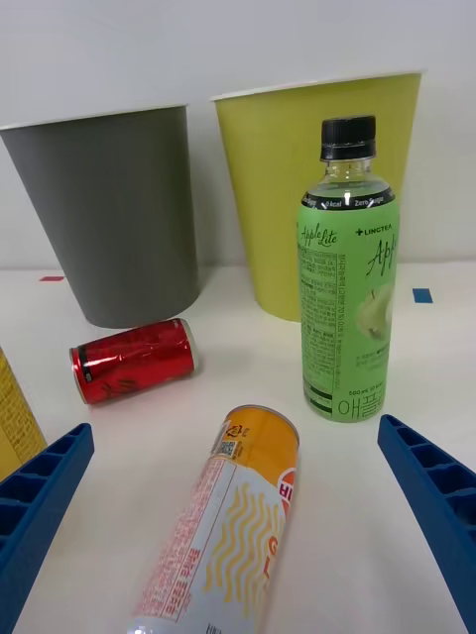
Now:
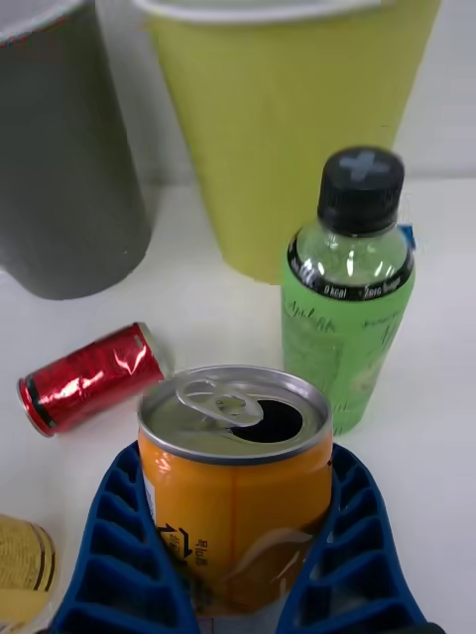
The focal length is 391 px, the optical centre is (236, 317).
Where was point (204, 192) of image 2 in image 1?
[247, 239]
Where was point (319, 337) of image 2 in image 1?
[325, 253]
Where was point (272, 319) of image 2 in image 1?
[297, 344]
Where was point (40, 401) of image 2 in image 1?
[86, 364]
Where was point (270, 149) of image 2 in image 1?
[298, 184]
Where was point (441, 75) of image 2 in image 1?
[439, 179]
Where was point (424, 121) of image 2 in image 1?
[431, 215]
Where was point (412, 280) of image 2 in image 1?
[394, 207]
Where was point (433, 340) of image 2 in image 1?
[451, 361]
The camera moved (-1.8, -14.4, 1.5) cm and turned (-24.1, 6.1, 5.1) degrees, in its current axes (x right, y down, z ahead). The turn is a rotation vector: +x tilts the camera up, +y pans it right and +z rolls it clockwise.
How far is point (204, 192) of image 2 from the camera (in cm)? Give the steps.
In image 1: (247, 239)
Lens distortion: small
Corrected for the turn = (247, 239) rotated by (24.1, -6.1, -5.1) degrees = (186, 40)
Disparity in y = 40 − 192 = -152 px
Pixels from centre = 40 − 317 = -277 px
Depth = (focal length × move down − pixels from centre × move ahead) / disparity = (391 × (-14.4) − (-277) × 1.5) / (-152) = (-5630.4 − (-415.5)) / (-152) = -5214.9 / (-152) = 34.3 cm
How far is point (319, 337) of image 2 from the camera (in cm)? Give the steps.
In image 1: (325, 253)
Lens distortion: small
Corrected for the turn = (325, 253) rotated by (24.1, -6.1, -5.1) degrees = (279, 55)
Disparity in y = 55 − 337 = -282 px
Pixels from centre = 55 − 317 = -262 px
Depth = (focal length × move down − pixels from centre × move ahead) / disparity = (391 × (-14.4) − (-262) × 1.5) / (-282) = (-5630.4 − (-393)) / (-282) = -5237.4 / (-282) = 18.6 cm
